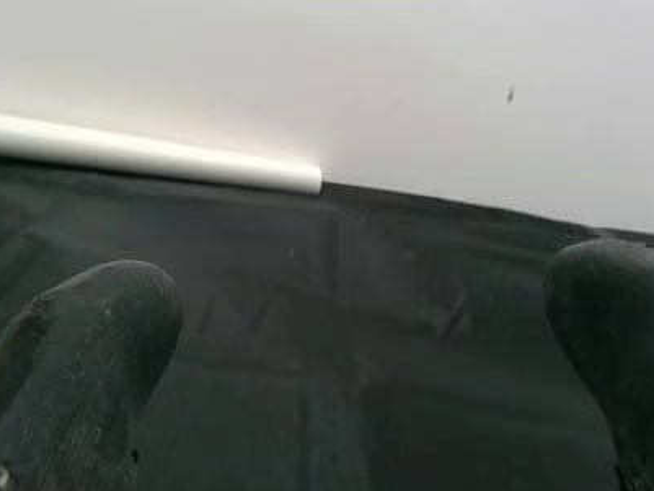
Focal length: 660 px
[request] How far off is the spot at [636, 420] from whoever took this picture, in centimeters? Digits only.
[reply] 8.1
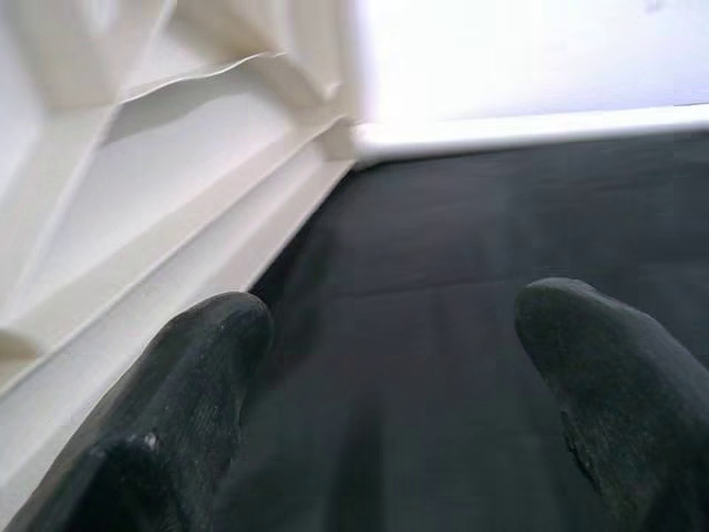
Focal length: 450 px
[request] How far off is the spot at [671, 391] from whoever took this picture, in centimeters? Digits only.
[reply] 6.0
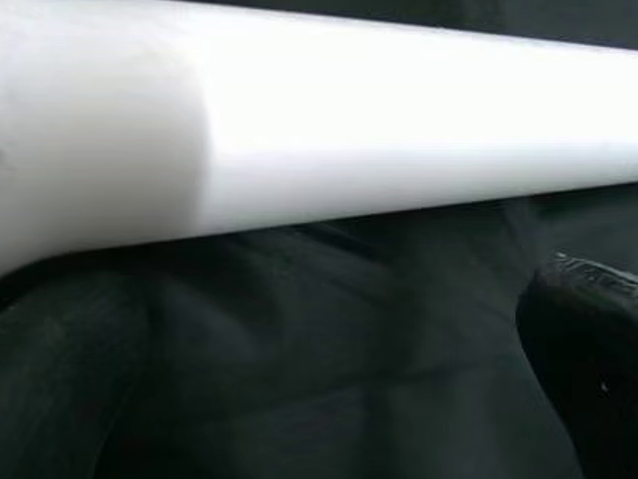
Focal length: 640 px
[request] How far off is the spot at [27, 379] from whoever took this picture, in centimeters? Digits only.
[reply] 6.2
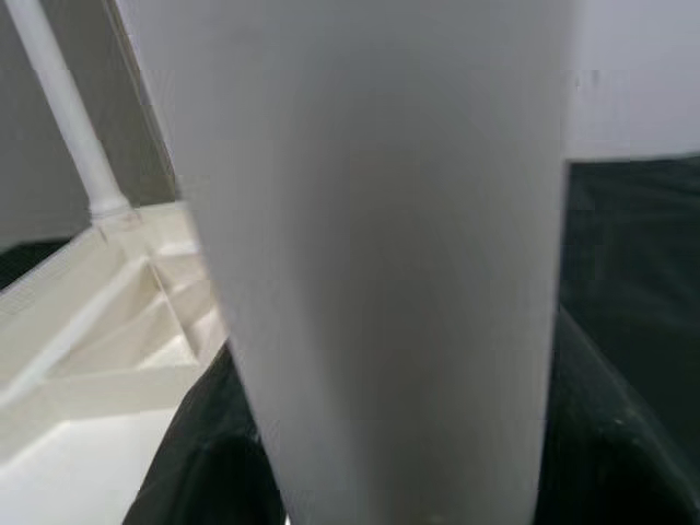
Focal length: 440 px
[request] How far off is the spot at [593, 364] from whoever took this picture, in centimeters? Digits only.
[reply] 6.5
